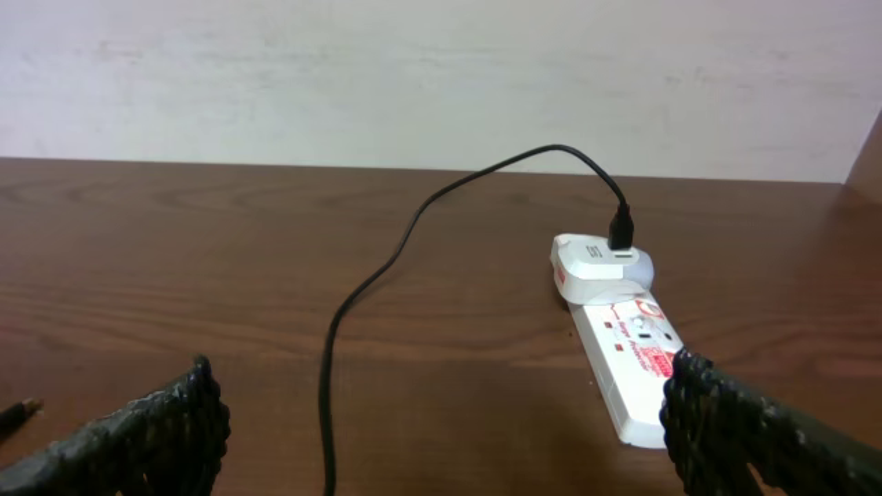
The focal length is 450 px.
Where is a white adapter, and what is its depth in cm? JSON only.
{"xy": [631, 343], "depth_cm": 30.5}
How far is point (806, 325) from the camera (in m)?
0.363
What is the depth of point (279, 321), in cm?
35.7
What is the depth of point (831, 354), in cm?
33.6
